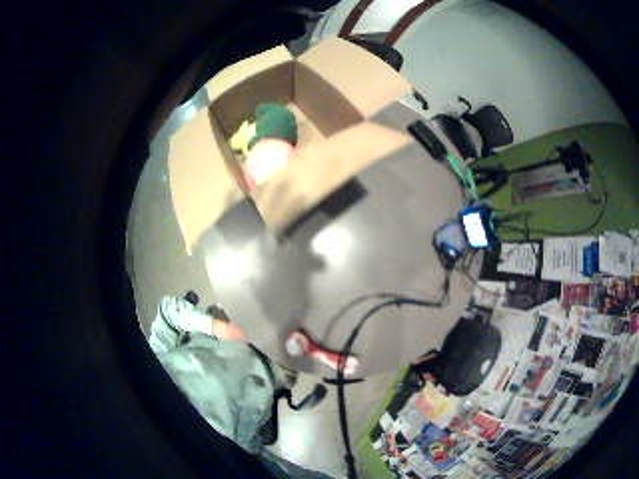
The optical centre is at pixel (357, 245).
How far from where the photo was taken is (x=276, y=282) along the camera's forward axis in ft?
0.952

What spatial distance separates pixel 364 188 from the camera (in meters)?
0.365

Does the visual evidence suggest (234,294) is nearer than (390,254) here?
Yes

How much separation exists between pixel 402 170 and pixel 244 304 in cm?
53.0

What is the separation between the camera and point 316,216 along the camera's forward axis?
32.6cm

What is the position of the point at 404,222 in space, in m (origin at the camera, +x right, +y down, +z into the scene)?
(0.127, -0.061, 0.398)

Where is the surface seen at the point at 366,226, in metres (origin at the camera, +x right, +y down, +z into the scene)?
(0.022, -0.045, 0.366)

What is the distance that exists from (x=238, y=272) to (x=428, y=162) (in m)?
0.620

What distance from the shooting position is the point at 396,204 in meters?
0.394

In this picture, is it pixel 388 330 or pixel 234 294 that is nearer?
pixel 234 294

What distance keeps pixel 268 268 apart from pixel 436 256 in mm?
448

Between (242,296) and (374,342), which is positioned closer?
(242,296)

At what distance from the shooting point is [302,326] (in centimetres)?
30.5

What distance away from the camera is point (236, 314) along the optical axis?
250mm

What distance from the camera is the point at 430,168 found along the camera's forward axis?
44.3cm

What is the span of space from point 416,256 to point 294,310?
0.339 meters

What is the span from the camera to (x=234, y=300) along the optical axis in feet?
0.823

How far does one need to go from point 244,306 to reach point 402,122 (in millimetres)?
690

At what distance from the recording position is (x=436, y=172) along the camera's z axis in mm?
451

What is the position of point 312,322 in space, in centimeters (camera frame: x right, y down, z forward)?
(-10.3, 17.8, 31.5)

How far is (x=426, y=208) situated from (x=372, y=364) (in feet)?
1.603
